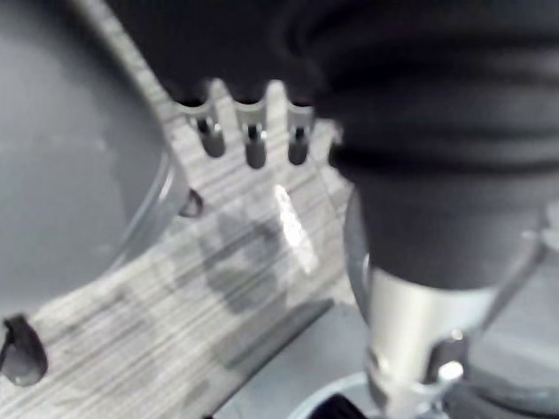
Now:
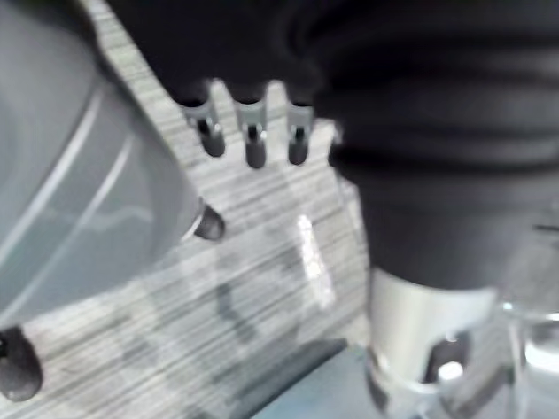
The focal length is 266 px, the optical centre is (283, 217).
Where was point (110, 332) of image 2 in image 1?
[106, 313]
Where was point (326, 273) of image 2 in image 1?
[307, 238]
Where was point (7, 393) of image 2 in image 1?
[14, 379]
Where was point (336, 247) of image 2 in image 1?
[313, 214]
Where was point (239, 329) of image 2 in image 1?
[230, 299]
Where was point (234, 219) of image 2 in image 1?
[212, 196]
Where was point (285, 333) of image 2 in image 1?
[275, 298]
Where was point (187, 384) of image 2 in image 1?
[187, 354]
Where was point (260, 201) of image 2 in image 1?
[235, 177]
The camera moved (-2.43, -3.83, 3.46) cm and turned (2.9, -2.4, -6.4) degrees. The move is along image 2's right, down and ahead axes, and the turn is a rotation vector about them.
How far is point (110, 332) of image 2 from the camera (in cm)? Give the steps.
Same point in image 1: (106, 313)
Lens distortion: small
With the camera's turn undone = (106, 313) rotated by (-2.9, 2.4, 6.4) degrees = (109, 306)
Disparity in y = 306 − 332 = -26 px
Pixels from centre = 306 − 217 = 89 px
Depth = (focal length × move down − pixels from centre × move ahead) ÷ disparity = (266 × (-3.83) − 89 × 3.46) ÷ (-26) = (-1018.78 − 307.94) ÷ (-26) = -1326.72 ÷ (-26) = 51.0 cm
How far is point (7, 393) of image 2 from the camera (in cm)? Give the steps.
Same point in image 1: (14, 379)
Lens distortion: too large to triangulate
Estimated depth ≈ 43.6 cm
